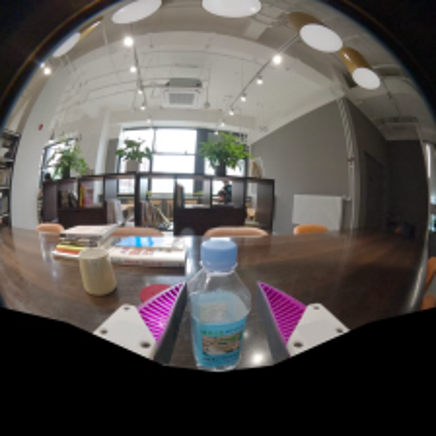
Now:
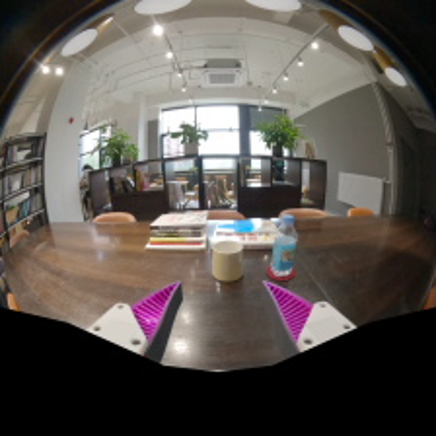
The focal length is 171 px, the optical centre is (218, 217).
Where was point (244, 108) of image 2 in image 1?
[202, 132]
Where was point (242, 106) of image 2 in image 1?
[200, 130]
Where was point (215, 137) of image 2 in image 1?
[169, 160]
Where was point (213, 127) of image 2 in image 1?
[168, 150]
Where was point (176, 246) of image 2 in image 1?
[74, 255]
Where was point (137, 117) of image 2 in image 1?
[99, 134]
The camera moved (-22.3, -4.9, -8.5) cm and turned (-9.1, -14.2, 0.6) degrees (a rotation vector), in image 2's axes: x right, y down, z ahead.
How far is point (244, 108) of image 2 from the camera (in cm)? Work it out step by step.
Same point in image 1: (202, 132)
Lens distortion: too large to triangulate
Depth ≈ 554.1 cm
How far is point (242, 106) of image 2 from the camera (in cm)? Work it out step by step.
Same point in image 1: (200, 130)
Lens distortion: too large to triangulate
Depth ≈ 551.9 cm
